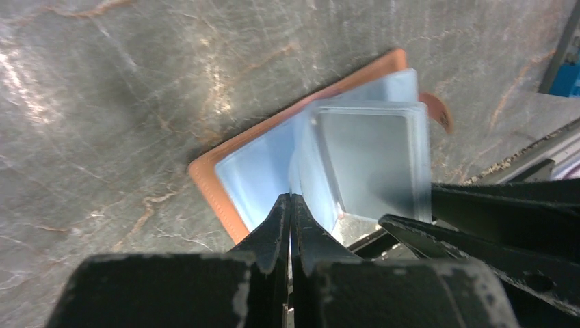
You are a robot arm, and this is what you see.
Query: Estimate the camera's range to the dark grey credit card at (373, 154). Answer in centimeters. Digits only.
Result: 17.0
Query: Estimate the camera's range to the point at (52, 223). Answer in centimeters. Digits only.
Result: 13.6
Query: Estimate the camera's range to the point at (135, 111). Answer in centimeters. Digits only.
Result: 13.6
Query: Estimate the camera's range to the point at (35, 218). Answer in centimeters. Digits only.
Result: 13.2
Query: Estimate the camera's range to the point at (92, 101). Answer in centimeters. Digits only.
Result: 12.6
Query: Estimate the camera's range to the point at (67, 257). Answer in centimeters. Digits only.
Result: 14.5
